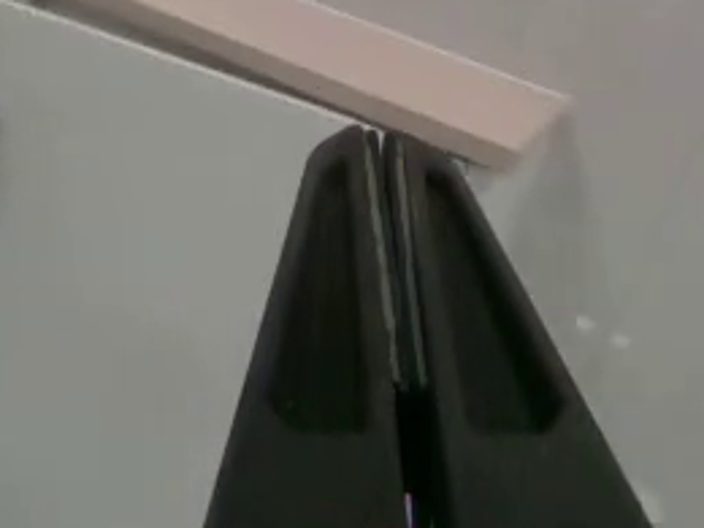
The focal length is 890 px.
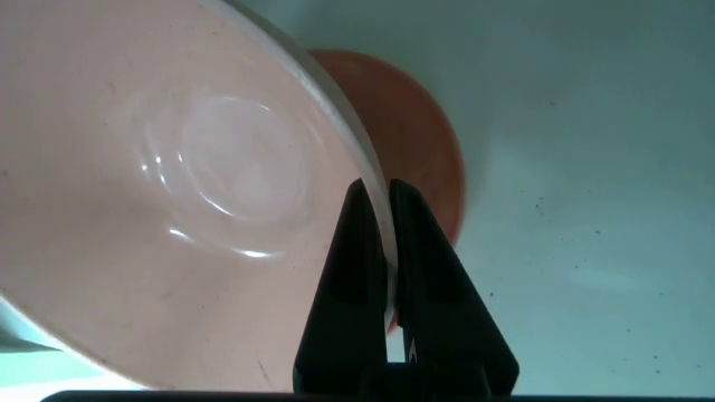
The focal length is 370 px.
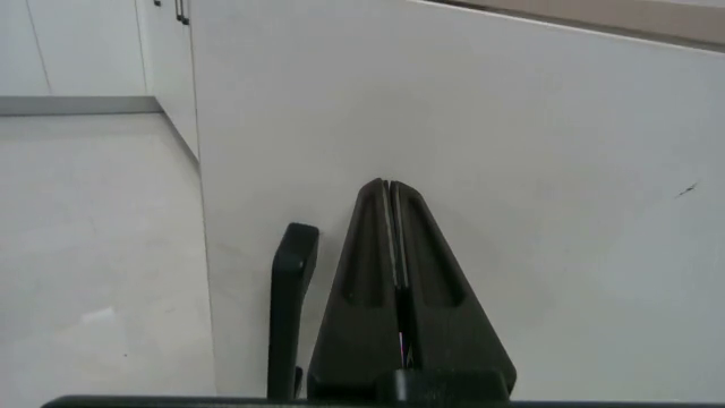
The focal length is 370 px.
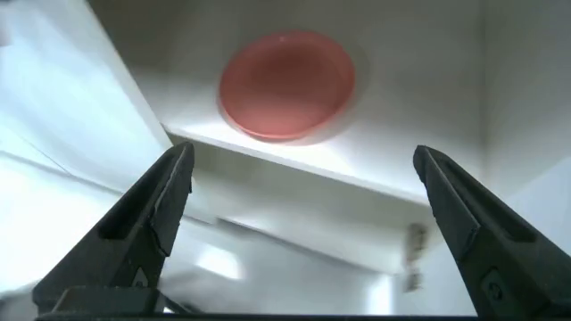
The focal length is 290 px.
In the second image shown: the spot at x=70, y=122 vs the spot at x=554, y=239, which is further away The spot at x=554, y=239
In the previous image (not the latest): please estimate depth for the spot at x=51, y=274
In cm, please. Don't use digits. One hundred two centimetres
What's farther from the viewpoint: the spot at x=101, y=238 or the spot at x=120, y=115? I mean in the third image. The spot at x=120, y=115
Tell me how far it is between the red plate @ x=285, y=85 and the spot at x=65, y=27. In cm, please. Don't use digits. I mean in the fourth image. Twenty-three centimetres
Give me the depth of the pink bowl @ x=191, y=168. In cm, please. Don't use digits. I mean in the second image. Seventeen centimetres
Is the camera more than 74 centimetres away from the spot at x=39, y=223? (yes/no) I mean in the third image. Yes
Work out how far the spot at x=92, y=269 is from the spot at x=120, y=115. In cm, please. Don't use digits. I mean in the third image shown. One hundred forty-four centimetres
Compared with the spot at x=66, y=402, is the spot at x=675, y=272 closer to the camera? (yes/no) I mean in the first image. No
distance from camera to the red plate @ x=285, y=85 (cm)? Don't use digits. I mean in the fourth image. Thirty-eight centimetres
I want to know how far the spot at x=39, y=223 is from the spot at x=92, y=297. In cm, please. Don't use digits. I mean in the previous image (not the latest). Forty-five centimetres
